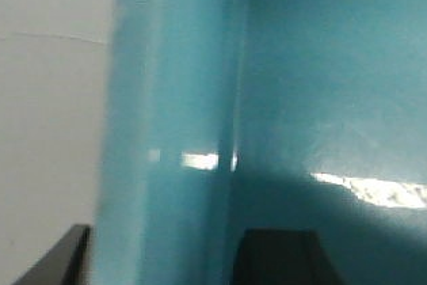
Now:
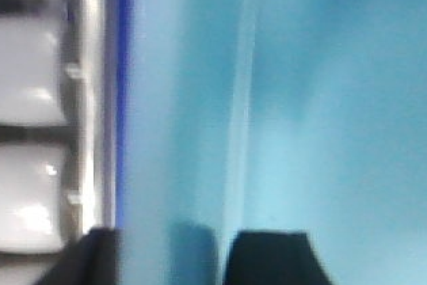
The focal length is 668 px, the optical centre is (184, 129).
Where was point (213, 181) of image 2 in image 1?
[96, 202]
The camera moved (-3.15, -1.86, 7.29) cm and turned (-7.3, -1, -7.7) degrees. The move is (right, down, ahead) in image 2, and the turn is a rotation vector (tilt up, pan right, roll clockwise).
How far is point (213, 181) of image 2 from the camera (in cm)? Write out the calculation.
Same point in image 1: (96, 202)
Lens distortion: small
Without the rotation = (96, 202) rotated by (7.3, 1, 7.7) degrees = (105, 105)
Disparity in x = 105 - 213 = -108 px
Pixels from centre = 105 - 184 = -79 px
Depth = (focal length × move right - pixels from centre × move ahead) / disparity = (668 × (-3.15) - (-79) × 7.29) / (-108) = (-2104.2 - (-575.91)) / (-108) = -1528.29 / (-108) = 14.2 cm
